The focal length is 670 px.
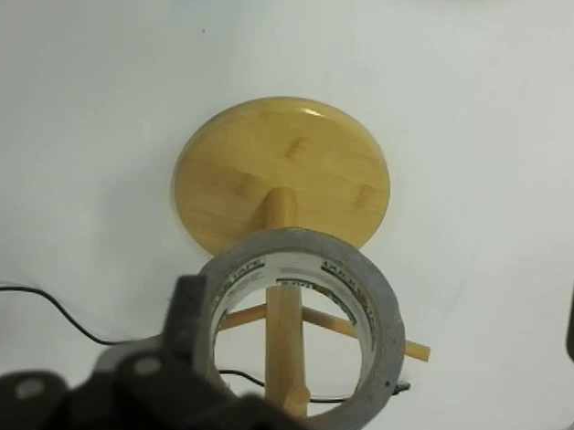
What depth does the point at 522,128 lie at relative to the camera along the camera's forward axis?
495 mm

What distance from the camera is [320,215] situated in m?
0.522

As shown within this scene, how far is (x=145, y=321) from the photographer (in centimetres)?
61.1

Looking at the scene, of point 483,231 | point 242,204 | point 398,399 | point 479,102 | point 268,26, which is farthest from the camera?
point 398,399

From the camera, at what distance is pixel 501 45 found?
452 mm

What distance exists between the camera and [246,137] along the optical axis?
0.476 metres

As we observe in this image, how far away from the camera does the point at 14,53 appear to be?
17.33 inches

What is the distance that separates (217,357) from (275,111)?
28.6cm

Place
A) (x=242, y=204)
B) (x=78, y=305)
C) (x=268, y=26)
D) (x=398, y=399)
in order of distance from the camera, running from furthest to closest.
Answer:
1. (x=398, y=399)
2. (x=78, y=305)
3. (x=242, y=204)
4. (x=268, y=26)

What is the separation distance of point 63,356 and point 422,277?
0.349m

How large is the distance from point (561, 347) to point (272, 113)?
38.2cm

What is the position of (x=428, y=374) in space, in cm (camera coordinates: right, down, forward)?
(14.0, 15.9, 67.4)

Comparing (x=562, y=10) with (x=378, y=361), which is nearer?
(x=378, y=361)

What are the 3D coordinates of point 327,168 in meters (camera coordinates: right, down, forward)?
(0.030, -0.034, 0.495)

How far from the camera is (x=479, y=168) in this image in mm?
516

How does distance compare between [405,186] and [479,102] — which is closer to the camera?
[479,102]

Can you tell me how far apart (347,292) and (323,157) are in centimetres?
17.6

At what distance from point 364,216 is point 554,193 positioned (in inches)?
5.92

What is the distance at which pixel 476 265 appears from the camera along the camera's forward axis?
0.581 meters

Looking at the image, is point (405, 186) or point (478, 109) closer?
point (478, 109)

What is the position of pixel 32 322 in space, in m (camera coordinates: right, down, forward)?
(-0.236, 0.100, 0.611)

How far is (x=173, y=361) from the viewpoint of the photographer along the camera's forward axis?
116mm

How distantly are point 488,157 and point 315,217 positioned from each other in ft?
0.450
